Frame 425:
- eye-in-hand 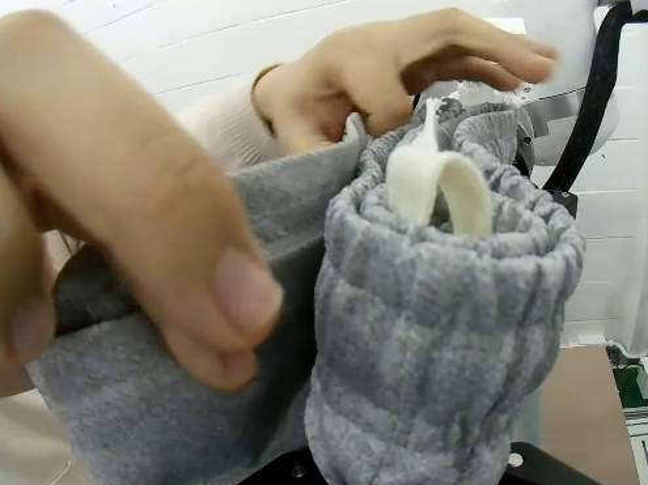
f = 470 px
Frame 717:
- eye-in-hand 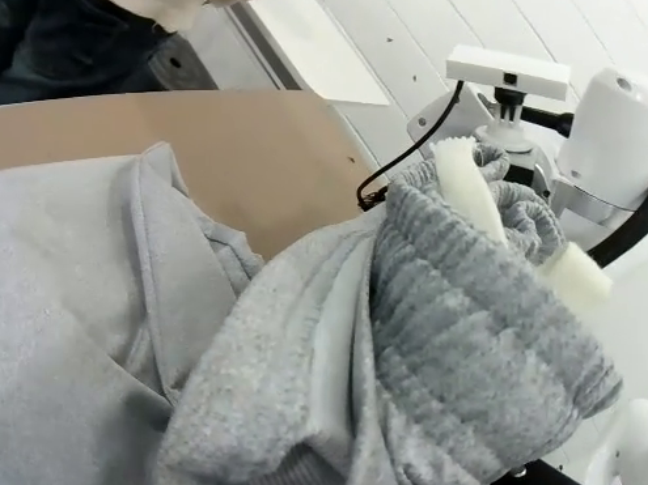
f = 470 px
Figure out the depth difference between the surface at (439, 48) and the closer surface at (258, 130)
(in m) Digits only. 1.07
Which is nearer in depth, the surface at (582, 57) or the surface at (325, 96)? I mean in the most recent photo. surface at (325, 96)
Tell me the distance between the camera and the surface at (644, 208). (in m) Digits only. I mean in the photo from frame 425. 1.48
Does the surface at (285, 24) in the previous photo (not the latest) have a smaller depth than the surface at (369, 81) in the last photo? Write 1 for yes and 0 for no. 0
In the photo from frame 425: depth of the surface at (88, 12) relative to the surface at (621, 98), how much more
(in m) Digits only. 0.42
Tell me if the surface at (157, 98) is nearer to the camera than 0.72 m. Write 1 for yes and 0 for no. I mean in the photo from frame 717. 1
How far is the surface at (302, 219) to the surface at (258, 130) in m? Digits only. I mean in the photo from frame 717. 0.12
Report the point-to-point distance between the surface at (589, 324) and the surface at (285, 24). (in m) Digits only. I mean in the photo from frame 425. 1.72
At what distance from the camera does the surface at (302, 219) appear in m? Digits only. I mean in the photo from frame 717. 0.49
